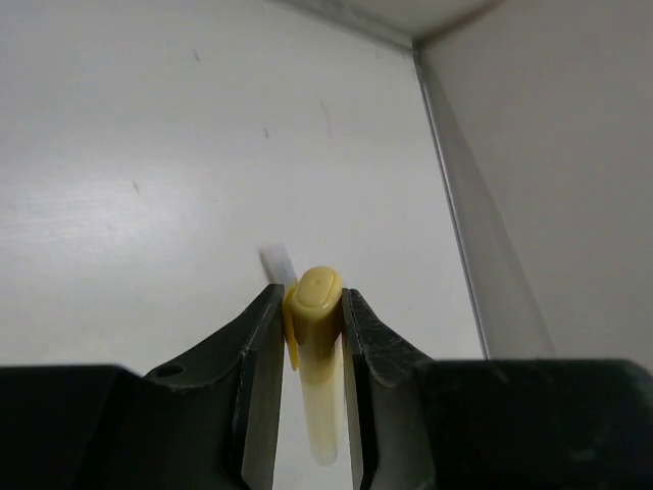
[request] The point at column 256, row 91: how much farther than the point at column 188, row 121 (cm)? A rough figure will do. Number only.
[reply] 6
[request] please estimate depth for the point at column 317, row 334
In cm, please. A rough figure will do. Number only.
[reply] 13
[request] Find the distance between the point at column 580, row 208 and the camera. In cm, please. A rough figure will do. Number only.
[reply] 62
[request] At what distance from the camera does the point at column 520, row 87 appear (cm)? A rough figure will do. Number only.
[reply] 65
